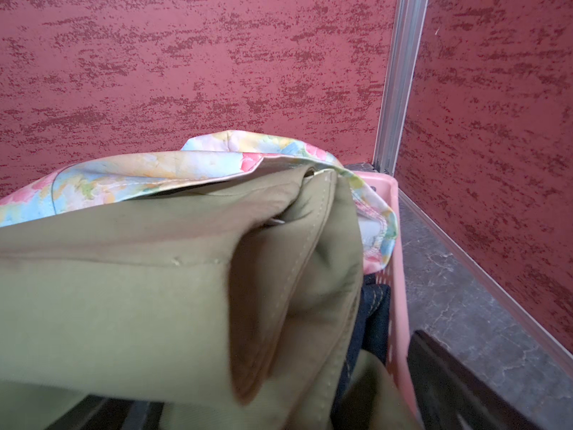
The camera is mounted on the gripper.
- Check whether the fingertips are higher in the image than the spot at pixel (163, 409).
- Yes.
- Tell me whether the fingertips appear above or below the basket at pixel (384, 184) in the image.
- In the image, the fingertips are below the basket at pixel (384, 184).
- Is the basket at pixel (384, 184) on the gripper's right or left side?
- Right, as far as I can tell.
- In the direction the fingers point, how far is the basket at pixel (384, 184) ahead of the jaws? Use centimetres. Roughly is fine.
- 18 centimetres more.
